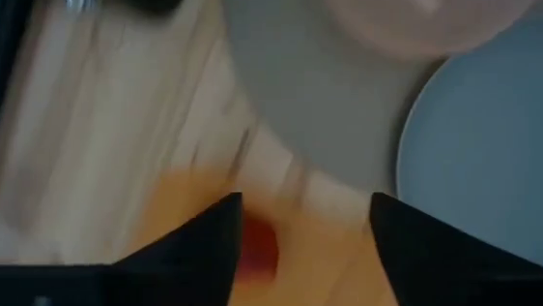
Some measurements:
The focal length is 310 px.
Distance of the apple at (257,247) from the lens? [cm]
27.2 centimeters
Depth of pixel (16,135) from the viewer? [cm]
32.9 centimeters
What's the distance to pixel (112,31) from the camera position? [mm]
311 millimeters
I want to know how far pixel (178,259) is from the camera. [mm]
63 millimeters
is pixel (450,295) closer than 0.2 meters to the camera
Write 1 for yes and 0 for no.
1
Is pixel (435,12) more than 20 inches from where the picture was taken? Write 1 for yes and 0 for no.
0
